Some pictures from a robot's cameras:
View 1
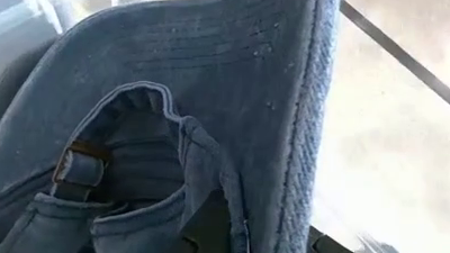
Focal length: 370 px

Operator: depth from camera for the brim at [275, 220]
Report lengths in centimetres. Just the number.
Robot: 6.7
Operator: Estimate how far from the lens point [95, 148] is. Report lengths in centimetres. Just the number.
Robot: 13.6
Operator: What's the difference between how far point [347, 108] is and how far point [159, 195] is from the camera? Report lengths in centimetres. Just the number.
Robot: 133.5
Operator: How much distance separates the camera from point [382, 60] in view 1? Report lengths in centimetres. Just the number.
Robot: 162.3
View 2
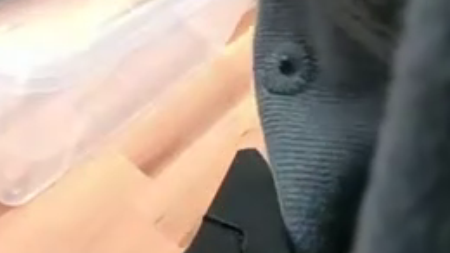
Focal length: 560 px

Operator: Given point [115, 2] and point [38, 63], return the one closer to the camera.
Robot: point [38, 63]
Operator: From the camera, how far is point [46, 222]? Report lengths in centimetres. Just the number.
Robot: 35.5
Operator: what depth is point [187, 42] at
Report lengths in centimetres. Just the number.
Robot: 38.1
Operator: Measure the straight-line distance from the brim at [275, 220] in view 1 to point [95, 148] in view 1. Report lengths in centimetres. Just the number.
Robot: 9.1
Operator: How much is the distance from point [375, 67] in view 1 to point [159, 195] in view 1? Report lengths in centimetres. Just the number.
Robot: 163.2
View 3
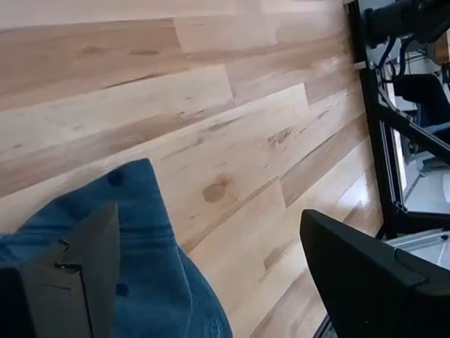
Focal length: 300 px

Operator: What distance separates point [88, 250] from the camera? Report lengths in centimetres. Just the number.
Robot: 6.6
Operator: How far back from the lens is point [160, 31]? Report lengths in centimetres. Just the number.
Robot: 24.6
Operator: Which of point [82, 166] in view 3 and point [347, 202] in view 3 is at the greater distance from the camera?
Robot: point [347, 202] in view 3
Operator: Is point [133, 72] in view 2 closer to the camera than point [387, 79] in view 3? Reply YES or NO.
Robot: YES.
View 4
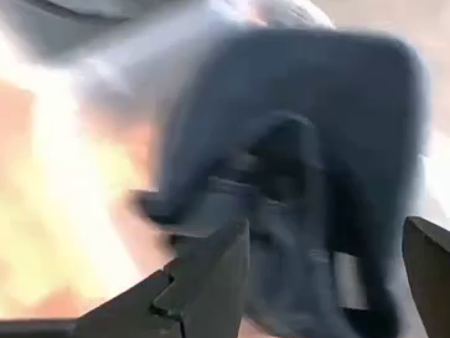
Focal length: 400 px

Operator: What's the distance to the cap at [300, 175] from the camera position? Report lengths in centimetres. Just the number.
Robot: 21.6
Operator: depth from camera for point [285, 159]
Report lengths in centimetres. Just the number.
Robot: 22.5
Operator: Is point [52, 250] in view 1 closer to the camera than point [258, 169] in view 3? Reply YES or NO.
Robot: YES.
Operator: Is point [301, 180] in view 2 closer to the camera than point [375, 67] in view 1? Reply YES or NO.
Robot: YES.
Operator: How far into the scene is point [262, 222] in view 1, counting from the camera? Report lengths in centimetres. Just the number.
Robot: 7.1
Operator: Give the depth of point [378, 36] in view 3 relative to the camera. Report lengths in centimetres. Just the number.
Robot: 51.9
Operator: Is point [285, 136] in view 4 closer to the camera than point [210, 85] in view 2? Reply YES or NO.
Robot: YES.
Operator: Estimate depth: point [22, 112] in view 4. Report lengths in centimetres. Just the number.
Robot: 40.3
